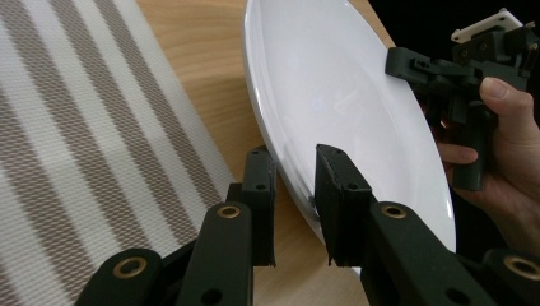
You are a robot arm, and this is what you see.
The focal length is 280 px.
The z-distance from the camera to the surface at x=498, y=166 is 25.2 centimetres.
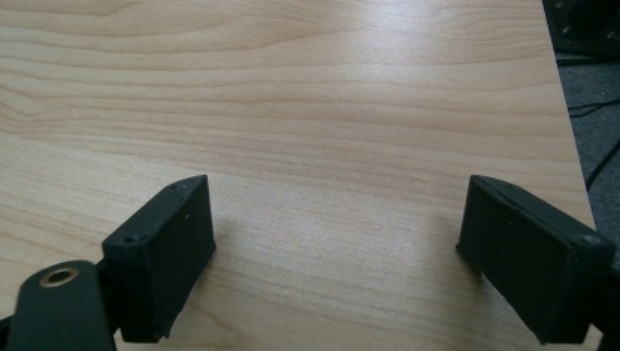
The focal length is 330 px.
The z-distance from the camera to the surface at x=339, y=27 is 15.1 centimetres.
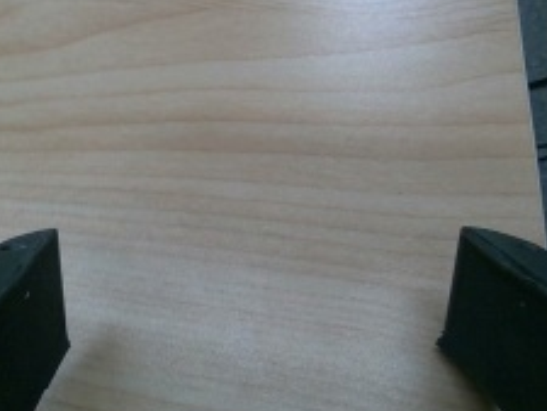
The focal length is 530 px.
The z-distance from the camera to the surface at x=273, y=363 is 10.4 centimetres.
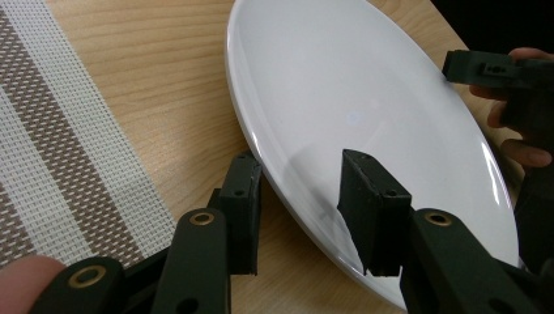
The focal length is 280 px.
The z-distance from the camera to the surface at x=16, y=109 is 9.2 centimetres.
